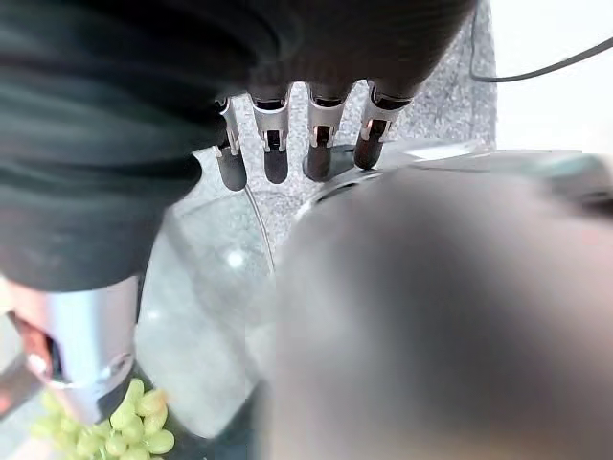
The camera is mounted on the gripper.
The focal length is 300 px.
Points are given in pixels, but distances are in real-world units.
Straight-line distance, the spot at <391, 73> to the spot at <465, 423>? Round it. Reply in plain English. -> The actual distance between the spot at <391, 73> and the spot at <465, 423> is close to 0.08 metres.
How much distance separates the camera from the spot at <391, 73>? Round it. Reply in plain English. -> The distance from the camera to the spot at <391, 73> is 0.07 metres.
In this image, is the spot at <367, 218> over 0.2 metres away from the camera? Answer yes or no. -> No.
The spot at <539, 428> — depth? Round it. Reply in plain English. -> The estimated depth of the spot at <539, 428> from the camera is 0.06 metres.
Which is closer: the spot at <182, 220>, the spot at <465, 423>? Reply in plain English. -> The spot at <182, 220> and the spot at <465, 423> differ in depth, and the closer of them is the spot at <465, 423>.
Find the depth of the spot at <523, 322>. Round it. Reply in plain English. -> In camera coordinates, the spot at <523, 322> has a depth of 0.08 metres.
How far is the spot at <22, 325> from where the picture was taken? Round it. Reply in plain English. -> The spot at <22, 325> sits 0.06 metres from the camera.
